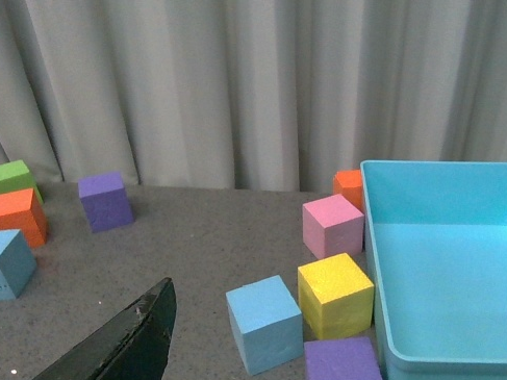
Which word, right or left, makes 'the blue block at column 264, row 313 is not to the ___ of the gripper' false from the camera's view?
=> left
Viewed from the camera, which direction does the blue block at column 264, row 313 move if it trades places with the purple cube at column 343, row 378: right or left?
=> right
